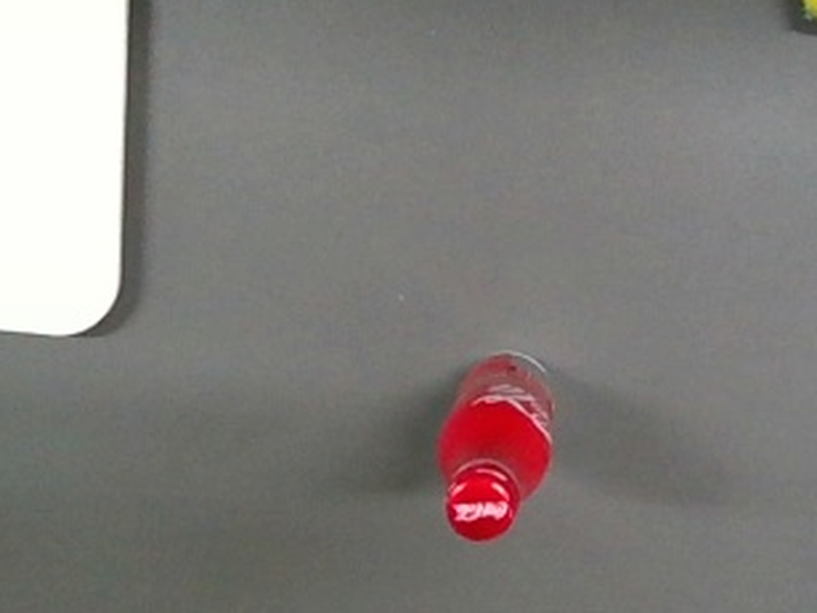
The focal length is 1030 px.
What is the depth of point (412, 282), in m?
0.563
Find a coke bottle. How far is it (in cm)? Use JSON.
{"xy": [497, 433], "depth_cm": 43.6}
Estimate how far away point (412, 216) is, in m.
0.558
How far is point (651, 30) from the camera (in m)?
0.544
